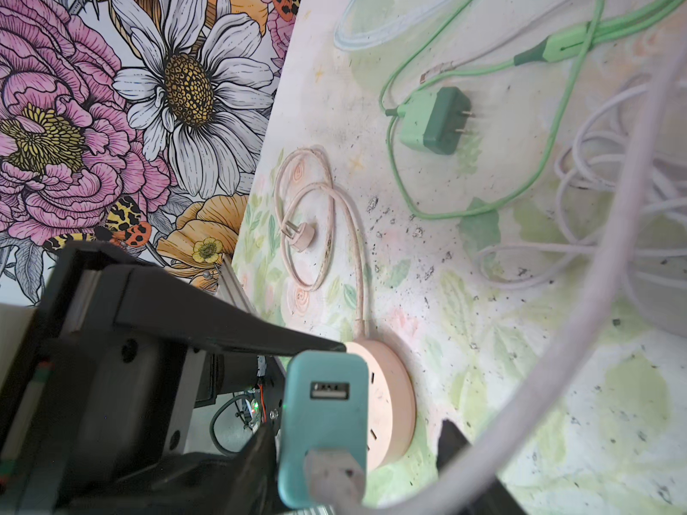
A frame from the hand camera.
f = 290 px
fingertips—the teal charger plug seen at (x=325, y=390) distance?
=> 1.9 centimeters
